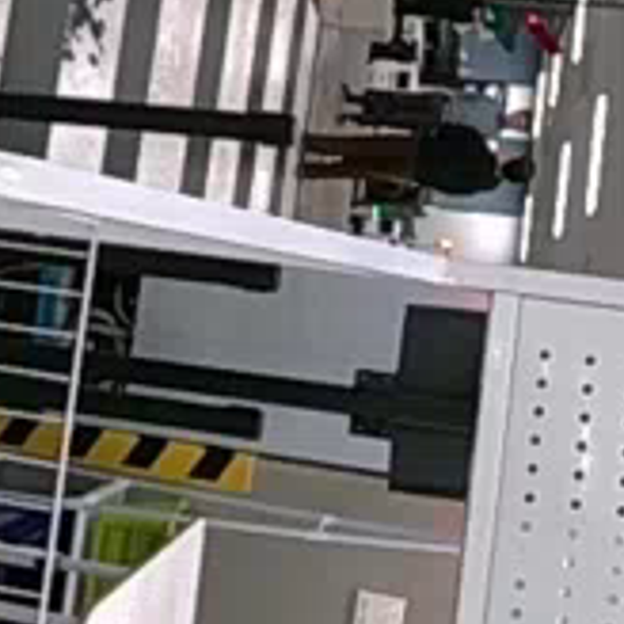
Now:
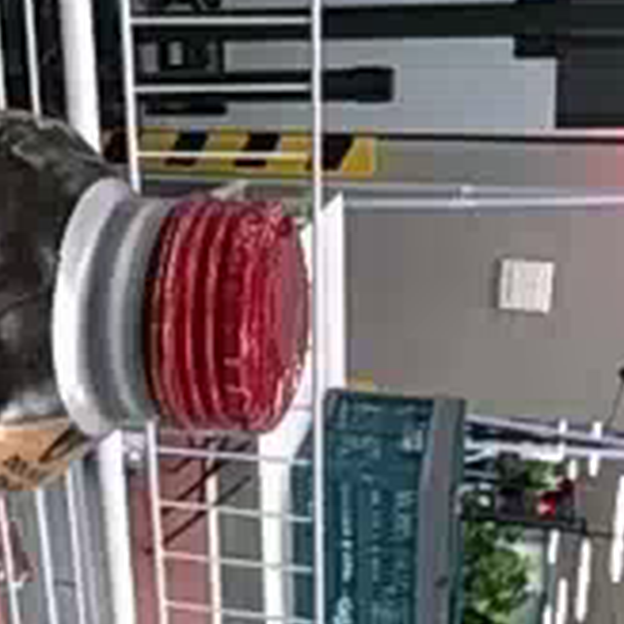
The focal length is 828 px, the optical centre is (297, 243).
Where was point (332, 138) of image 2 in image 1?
[215, 451]
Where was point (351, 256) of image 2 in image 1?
[208, 572]
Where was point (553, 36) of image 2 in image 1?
[381, 420]
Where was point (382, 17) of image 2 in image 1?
[251, 380]
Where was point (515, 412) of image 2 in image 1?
out of view
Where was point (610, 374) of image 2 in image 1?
out of view
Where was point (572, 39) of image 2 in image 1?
[397, 425]
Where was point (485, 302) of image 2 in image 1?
out of view
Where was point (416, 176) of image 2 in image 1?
[288, 498]
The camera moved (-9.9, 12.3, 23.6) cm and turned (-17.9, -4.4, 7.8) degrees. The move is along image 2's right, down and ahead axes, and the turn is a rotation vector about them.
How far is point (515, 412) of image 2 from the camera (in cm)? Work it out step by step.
In image 1: out of view, so can't triangulate
Estimated depth ≈ 204.6 cm
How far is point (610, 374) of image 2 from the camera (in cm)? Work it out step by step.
In image 1: out of view, so can't triangulate
Estimated depth ≈ 196.1 cm
